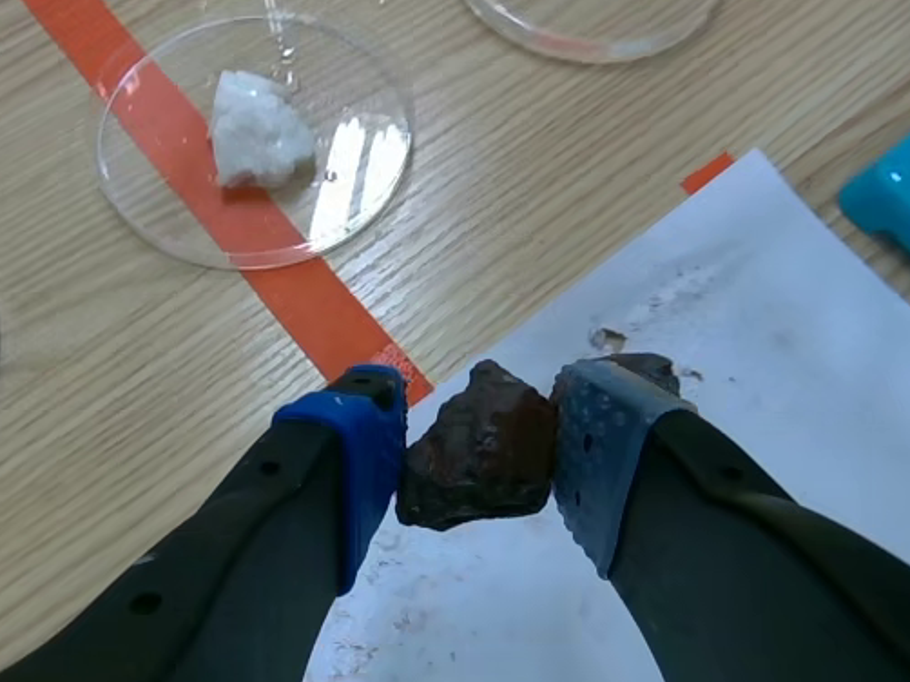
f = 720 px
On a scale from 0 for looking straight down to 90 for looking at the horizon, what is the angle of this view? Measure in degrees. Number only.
25
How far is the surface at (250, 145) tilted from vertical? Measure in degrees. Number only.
63
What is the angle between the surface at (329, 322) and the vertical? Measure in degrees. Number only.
90
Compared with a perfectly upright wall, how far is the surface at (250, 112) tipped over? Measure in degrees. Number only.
87
